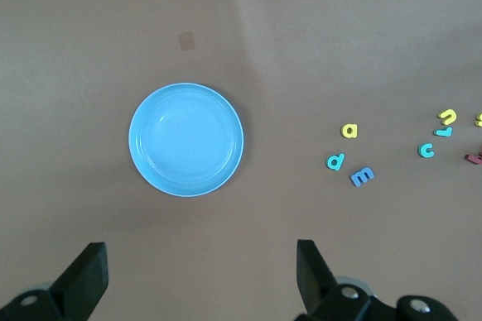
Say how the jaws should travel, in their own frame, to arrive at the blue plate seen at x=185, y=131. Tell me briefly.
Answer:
That's 0.059 m left, 0.017 m up and 0.409 m forward.
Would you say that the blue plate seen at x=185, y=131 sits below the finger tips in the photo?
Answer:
No.
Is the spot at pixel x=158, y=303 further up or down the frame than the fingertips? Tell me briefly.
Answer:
In the frame, the spot at pixel x=158, y=303 appears further down.
